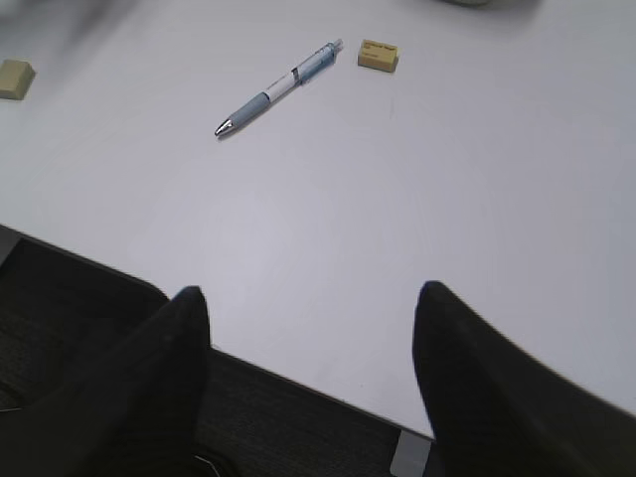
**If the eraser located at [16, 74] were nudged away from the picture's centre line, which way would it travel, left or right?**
left

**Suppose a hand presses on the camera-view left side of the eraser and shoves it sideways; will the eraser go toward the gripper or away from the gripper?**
toward the gripper

